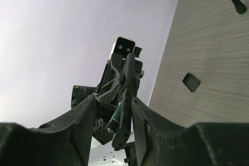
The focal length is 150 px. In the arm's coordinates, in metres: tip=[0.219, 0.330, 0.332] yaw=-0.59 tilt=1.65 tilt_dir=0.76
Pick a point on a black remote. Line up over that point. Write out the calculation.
Black remote: pixel (124, 100)
Spot straight below the gripper: (124, 103)
Offset right in the picture ≈ 0.000 m
Offset up in the picture ≈ 0.006 m
Picture right, in the arm's axes = (cos(yaw), sin(yaw)) = (cos(-0.59), sin(-0.59)) = (0.831, -0.556)
Picture up, in the arm's axes = (-sin(yaw), cos(yaw)) = (0.556, 0.831)
Move = offset right × picture right + offset up × picture up = 0.000 × (0.831, -0.556) + 0.006 × (0.556, 0.831) = (0.003, 0.005) m
New position = tip + move = (0.219, 0.330) + (0.003, 0.005) = (0.222, 0.335) m
Distance to move = √(0.003² + 0.005²) = 0.006 m
Lined up before the move (within 0.02 m)? 0.006 < 0.02, so yes
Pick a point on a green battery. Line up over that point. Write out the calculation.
Green battery: pixel (115, 118)
Spot straight below the gripper: (124, 103)
Offset right in the picture ≈ -0.009 m
Offset up in the picture ≈ -0.013 m
Picture right, in the arm's axes = (cos(yaw), sin(yaw)) = (cos(-0.59), sin(-0.59)) = (0.831, -0.556)
Picture up, in the arm's axes = (-sin(yaw), cos(yaw)) = (0.556, 0.831)
Move = offset right × picture right + offset up × picture up = -0.009 × (0.831, -0.556) + (-0.013) × (0.556, 0.831) = (-0.015, -0.006) m
New position = tip + move = (0.219, 0.330) + (-0.015, -0.006) = (0.204, 0.324) m
Distance to move = √((-0.015)² + (-0.006)²) = 0.016 m
Lined up before the move (within 0.02 m)? 0.016 < 0.02, so yes
